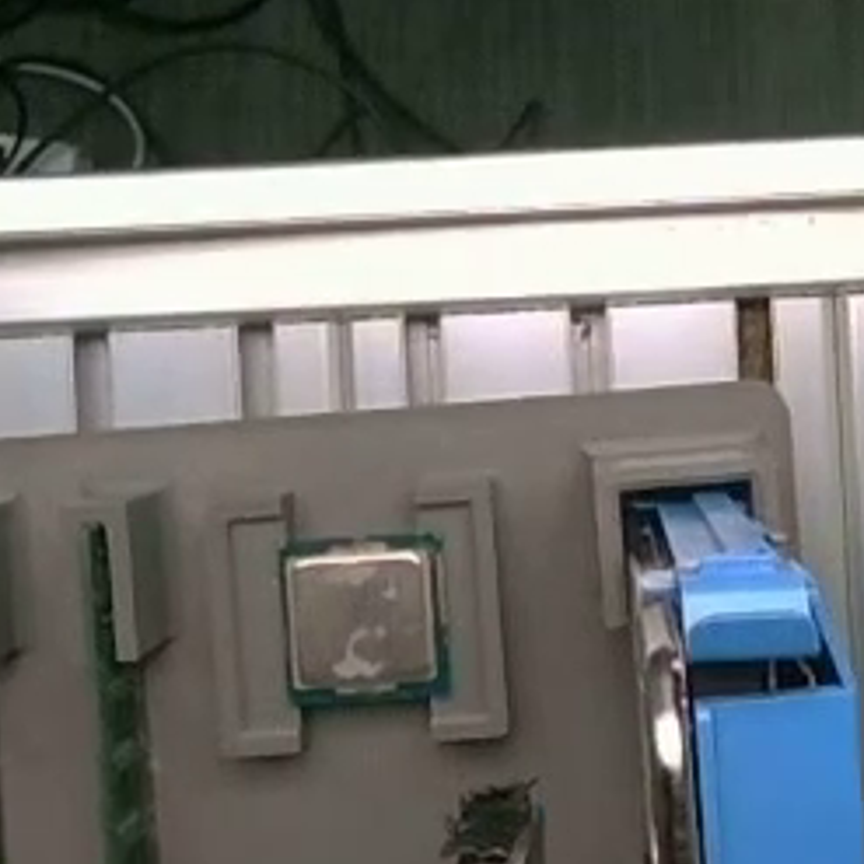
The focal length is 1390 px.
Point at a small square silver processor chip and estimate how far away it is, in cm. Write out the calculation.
Position in the image: (362, 596)
Opposite edges: (360, 542), (367, 699)
Apparent span = √((367 - 360)² + (699 - 542)²) = 157 px
True span ≈ 3.5 cm
Distance from the camera = focal length · true span / apparent span = 1390 · 3.5 / 157 = 31.0 cm
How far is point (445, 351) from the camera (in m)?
0.331
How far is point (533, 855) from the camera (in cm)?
13.7
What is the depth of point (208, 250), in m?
0.332
